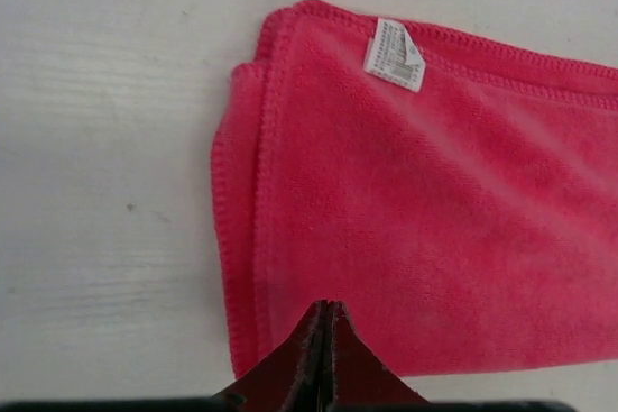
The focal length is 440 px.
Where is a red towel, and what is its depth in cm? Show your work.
Position in the image: (501, 218)
Edge pixels: (458, 31), (458, 371)
Apparent span = 371 - 31 = 340 px
Real span ~ 15.7 cm
Distance from the camera = focal length * real span / apparent span = 440 * 15.7 / 340 = 20.3 cm
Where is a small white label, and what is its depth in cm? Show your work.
Position in the image: (395, 61)
Edge pixels: (388, 81), (408, 32)
Apparent span = sqrt((408 - 388)**2 + (81 - 32)**2) = 53 px
Real span ~ 2.2 cm
Distance from the camera = focal length * real span / apparent span = 440 * 2.2 / 53 = 18.3 cm
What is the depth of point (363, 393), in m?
0.076
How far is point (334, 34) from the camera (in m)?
0.170
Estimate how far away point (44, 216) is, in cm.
16.7
